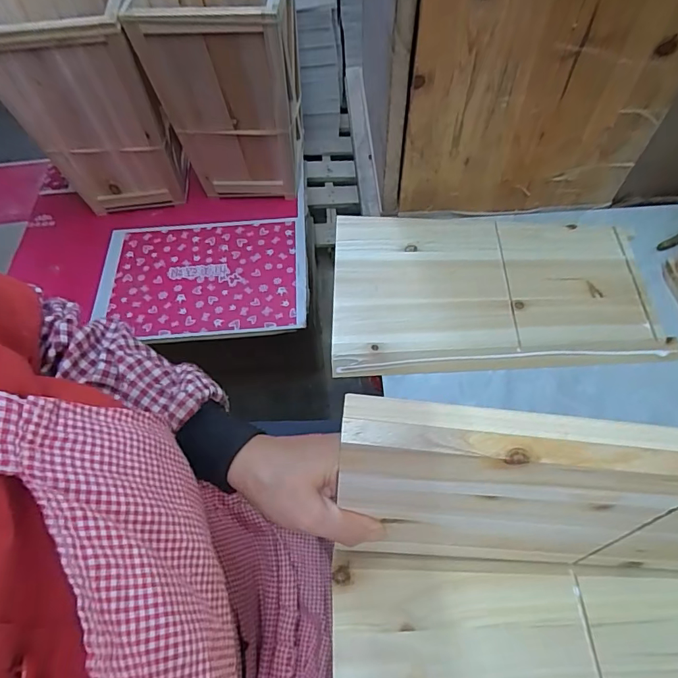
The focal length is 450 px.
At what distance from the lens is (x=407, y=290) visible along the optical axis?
20.50 inches

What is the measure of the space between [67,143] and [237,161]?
314 mm

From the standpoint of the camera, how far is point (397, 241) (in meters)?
0.560

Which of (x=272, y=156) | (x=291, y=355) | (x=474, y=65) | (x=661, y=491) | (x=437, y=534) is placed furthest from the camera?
(x=291, y=355)

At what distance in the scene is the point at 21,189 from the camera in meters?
1.608

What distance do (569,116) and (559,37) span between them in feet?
0.305

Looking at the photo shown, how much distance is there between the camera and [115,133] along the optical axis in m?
0.864

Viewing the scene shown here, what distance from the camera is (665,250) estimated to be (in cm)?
55.6

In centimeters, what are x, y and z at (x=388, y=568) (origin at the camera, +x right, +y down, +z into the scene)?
(4.2, 19.6, 37.7)

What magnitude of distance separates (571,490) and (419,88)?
15.91 inches

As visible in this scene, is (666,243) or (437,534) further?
(666,243)

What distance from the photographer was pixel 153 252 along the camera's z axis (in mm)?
972

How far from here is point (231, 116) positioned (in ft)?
2.803

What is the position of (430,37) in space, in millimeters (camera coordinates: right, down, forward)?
(85, -277, 414)

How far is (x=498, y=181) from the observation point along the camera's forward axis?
0.565 metres

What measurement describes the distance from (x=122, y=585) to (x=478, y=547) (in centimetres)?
26.5

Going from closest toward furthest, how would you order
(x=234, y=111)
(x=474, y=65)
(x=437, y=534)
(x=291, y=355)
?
(x=437, y=534)
(x=474, y=65)
(x=234, y=111)
(x=291, y=355)

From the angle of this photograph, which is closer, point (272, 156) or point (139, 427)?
point (139, 427)

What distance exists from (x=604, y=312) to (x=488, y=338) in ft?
0.458

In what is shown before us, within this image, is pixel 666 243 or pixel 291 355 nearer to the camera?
pixel 666 243

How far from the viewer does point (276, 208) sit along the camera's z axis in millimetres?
1023

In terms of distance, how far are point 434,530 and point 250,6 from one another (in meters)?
0.769

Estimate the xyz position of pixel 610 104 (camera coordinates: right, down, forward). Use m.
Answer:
(0.293, -0.253, 0.481)
